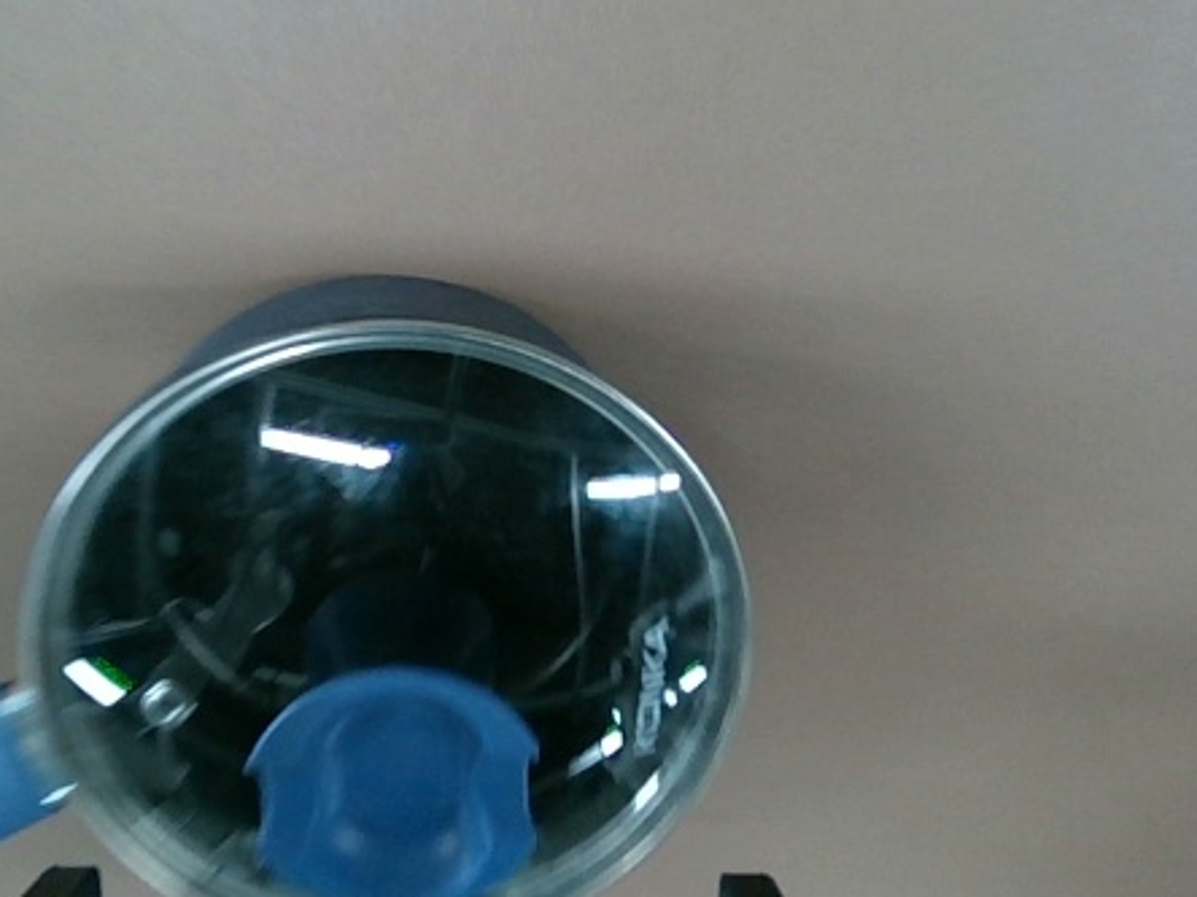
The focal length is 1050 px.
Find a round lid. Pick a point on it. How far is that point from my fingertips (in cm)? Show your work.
Where the fingertips would meet: pixel (414, 891), depth ≈ 16.4 cm
Round lid: pixel (421, 518), depth ≈ 26.9 cm
Forward = object depth - fingertip depth = 26.9 - 16.4 = 10.5 cm
Right of the fingertips ≈ -0.5 cm
Down from the fingertips ≈ -5.7 cm
Total distance = sqrt(forward^2 + right^2 + down^2) = sqrt(10.5^2 + (-0.5)^2 + (-5.7)^2) = 12.0 cm
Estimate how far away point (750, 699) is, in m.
0.37
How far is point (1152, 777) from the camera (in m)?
0.40
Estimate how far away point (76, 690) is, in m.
0.25
